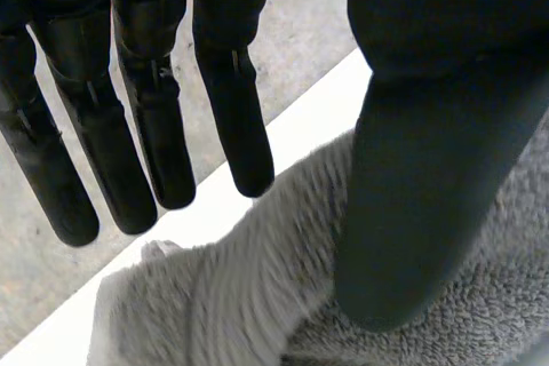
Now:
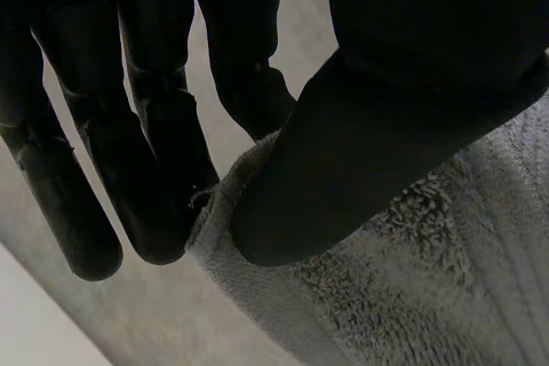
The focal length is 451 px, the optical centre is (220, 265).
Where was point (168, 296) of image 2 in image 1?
out of view
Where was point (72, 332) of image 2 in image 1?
out of view
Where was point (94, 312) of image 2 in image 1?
out of view
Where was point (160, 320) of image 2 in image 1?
out of view
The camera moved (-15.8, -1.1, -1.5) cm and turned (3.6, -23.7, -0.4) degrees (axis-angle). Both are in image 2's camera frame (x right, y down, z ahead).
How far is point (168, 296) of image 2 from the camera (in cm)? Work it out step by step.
In image 1: out of view, so can't triangulate
Depth by eye ≈ 68.9 cm
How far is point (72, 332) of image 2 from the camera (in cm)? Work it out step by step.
In image 1: out of view, so can't triangulate
Depth by eye ≈ 65.6 cm
